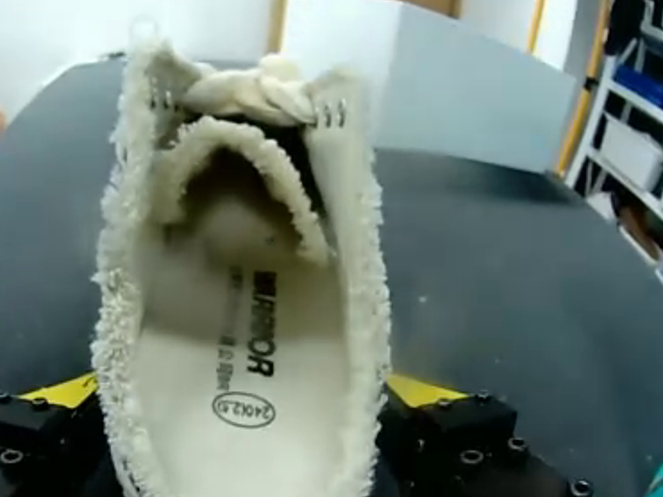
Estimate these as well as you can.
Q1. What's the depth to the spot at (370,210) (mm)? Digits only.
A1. 104

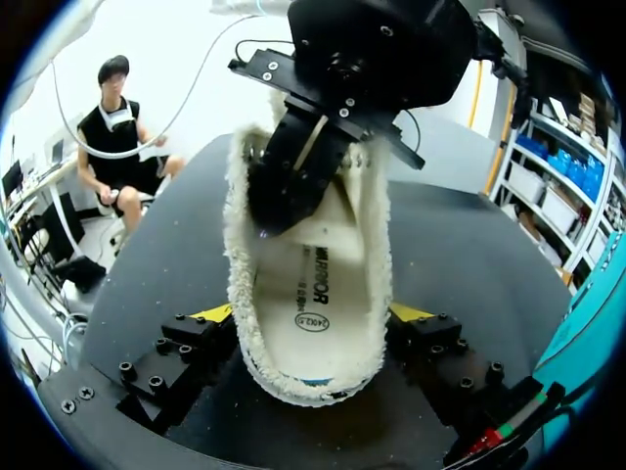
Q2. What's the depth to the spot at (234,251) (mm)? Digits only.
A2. 90

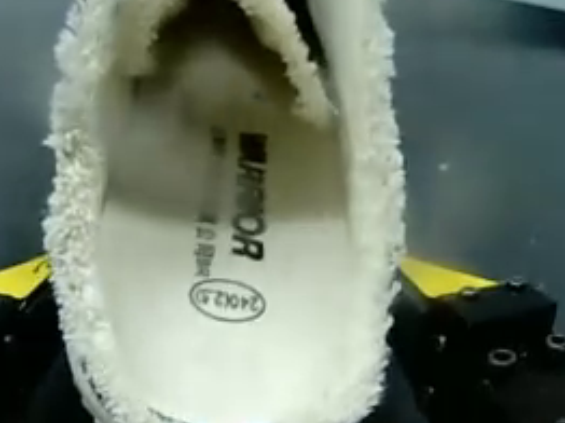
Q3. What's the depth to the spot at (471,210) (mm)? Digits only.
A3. 174

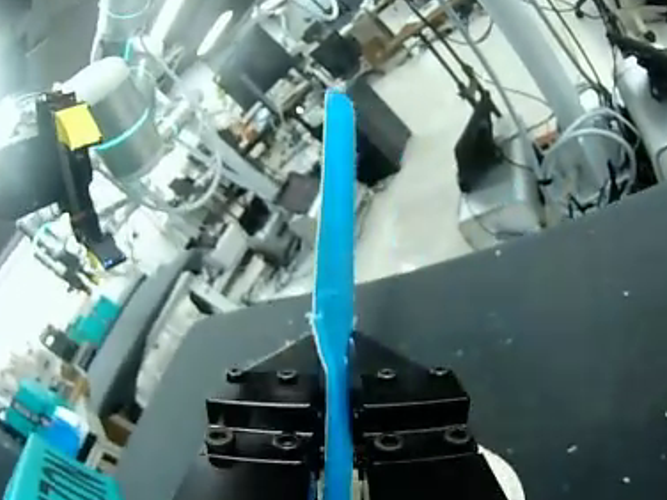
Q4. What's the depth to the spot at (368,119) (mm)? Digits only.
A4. 2120

